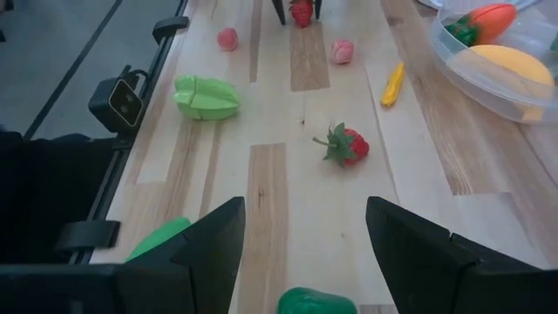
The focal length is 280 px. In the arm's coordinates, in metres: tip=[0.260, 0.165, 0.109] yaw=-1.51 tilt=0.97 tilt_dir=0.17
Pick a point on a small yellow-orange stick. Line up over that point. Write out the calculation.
Small yellow-orange stick: pixel (393, 85)
Going straight down, the gripper lands at: (319, 280)
Gap right in the picture ~ 0.094 m
Gap up in the picture ~ 0.193 m
Picture right, in the arm's axes = (cos(yaw), sin(yaw)) = (cos(-1.51), sin(-1.51)) = (0.061, -0.998)
Picture up, in the arm's axes = (-sin(yaw), cos(yaw)) = (0.998, 0.061)
Move = gap right * picture right + gap up * picture up = 0.094 * (0.061, -0.998) + 0.193 * (0.998, 0.061) = (0.198, -0.082) m
Goal = tip + move = (0.260, 0.165) + (0.198, -0.082) = (0.458, 0.083) m
Length of the move = sqrt(0.198**2 + (-0.082)**2) = 0.214 m
Lined up already (within 0.02 m)? 0.214 >= 0.02, so no
